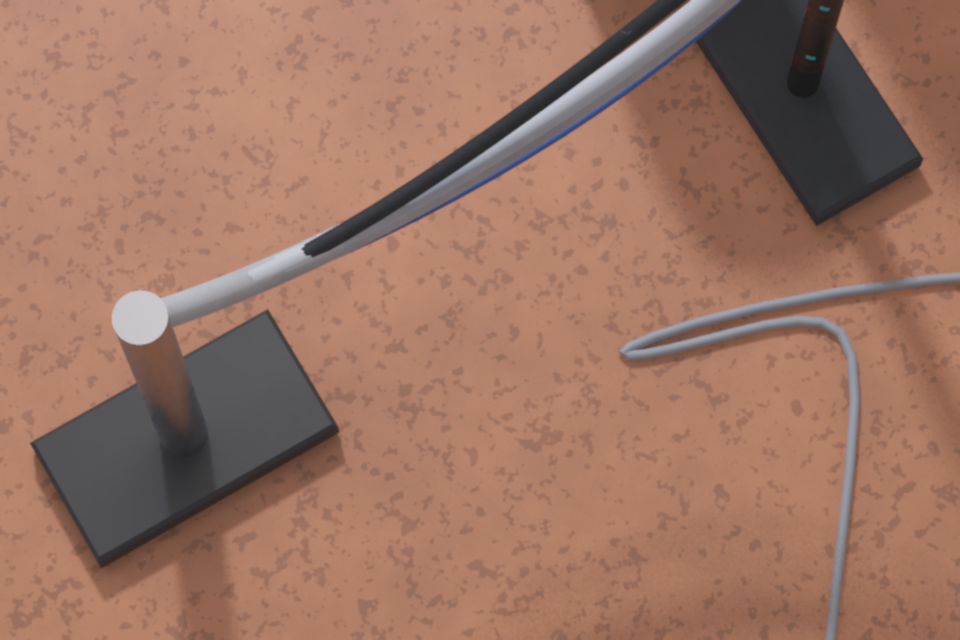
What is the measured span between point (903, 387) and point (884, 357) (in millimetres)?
16

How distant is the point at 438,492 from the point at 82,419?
0.157m

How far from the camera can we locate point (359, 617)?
1346mm

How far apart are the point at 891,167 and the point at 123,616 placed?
39.0 cm

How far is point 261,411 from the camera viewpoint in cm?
135.5

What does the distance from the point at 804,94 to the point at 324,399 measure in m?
0.252

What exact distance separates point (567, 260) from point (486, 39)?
0.111m

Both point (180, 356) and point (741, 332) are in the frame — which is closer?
point (180, 356)

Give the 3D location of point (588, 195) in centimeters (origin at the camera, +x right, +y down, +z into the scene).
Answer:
(4.8, -5.6, 139.8)

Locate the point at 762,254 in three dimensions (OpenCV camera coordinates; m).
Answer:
(0.125, -0.029, 1.391)

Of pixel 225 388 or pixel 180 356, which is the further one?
pixel 225 388

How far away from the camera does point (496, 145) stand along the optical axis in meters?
1.233

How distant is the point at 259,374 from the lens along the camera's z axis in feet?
4.461

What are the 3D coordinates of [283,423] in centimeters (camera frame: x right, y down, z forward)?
(-8.5, 4.5, 135.4)

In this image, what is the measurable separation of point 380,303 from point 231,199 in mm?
82

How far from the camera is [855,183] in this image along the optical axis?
138.4cm

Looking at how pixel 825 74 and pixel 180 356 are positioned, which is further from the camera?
pixel 825 74

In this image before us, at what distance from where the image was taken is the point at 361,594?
1348 millimetres

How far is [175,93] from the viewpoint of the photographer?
4.631 ft

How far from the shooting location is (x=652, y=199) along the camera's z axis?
1.398 m

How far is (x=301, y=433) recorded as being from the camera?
53.25 inches
